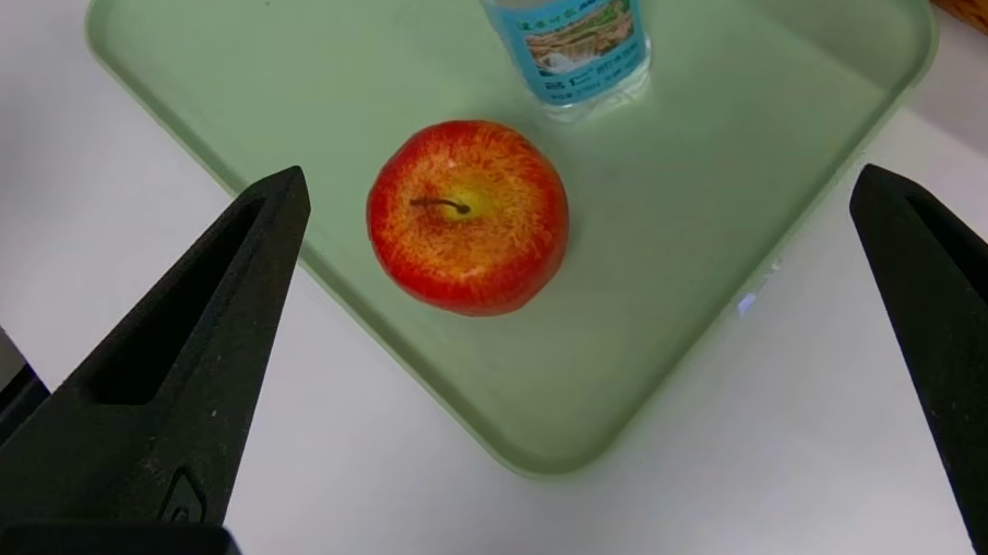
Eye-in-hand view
A grasp on the apple requires a jaw opening of about 7.5 cm.
From the camera's viewpoint, the closer of the green tray and the apple is the apple.
